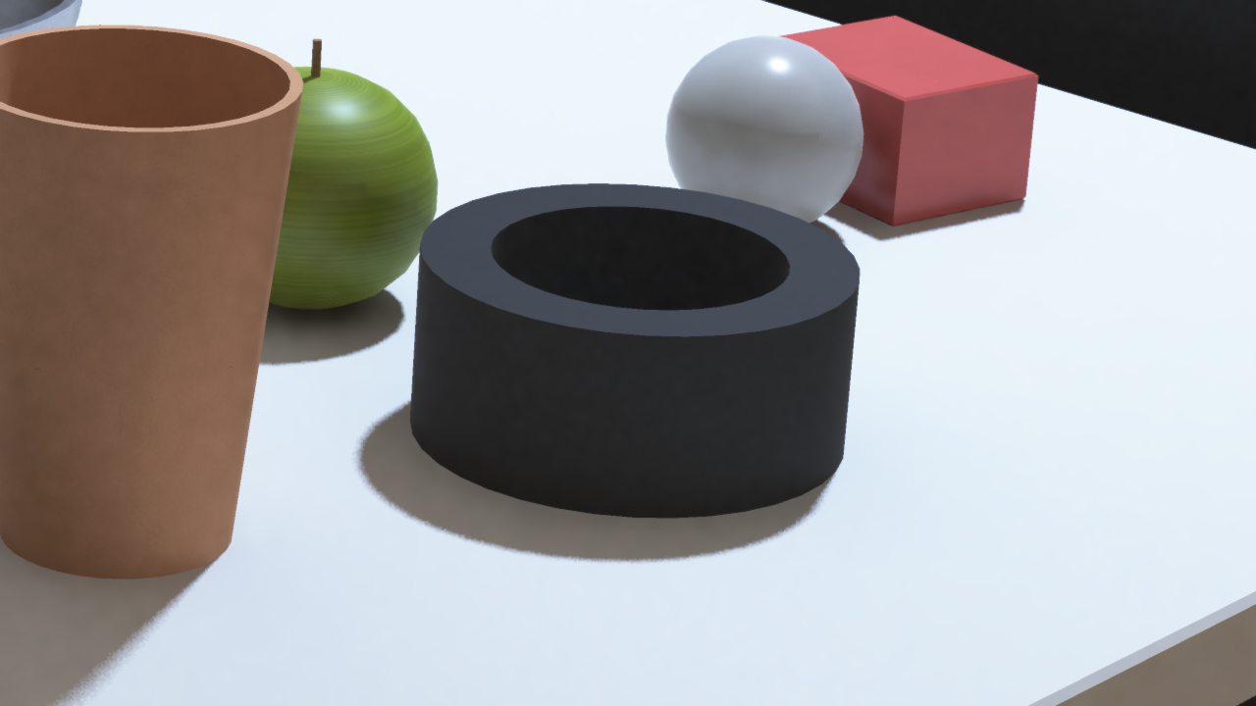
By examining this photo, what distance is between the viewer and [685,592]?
3.789 ft

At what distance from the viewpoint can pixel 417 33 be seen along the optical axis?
1.55 meters

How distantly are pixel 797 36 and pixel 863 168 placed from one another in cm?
5.3

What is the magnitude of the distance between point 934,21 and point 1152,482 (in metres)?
0.43

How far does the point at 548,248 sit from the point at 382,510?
105mm

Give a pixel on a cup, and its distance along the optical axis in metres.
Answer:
[133,288], 1.105 metres

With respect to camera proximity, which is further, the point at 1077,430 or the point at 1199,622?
the point at 1077,430

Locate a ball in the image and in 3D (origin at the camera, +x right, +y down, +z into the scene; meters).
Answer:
(766, 126), at (0.039, -0.063, 1.362)

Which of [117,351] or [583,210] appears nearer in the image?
[117,351]

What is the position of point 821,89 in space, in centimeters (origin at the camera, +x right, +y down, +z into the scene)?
(5.5, -7.4, 137.0)

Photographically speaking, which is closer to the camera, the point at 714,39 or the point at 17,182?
the point at 17,182

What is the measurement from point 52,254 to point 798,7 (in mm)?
612

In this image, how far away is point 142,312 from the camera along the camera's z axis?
110.8 cm

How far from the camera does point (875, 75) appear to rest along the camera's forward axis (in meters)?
1.41

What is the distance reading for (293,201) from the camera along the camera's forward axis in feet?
4.19

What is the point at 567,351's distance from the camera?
1.18m

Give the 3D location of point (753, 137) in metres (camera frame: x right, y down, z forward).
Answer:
(0.035, -0.060, 1.362)

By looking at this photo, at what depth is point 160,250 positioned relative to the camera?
1.10 m

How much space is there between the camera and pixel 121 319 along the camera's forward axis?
3.637ft
